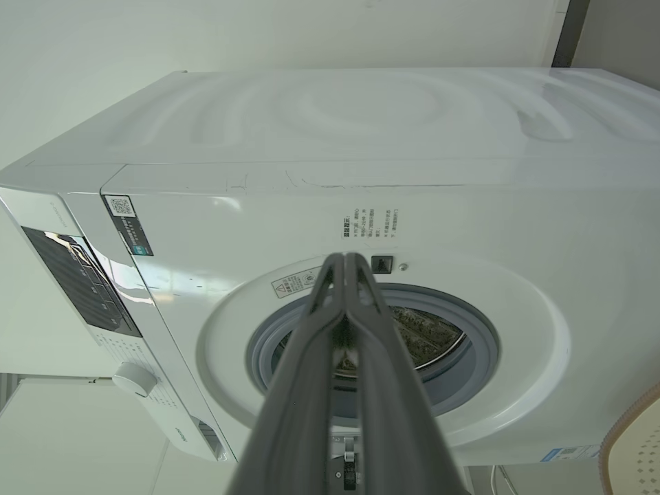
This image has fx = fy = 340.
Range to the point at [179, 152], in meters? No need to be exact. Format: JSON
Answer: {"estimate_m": 0.34}
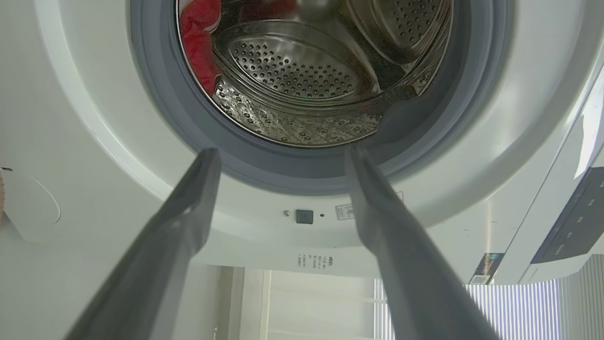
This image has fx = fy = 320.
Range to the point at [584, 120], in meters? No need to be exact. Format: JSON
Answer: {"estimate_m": 0.29}
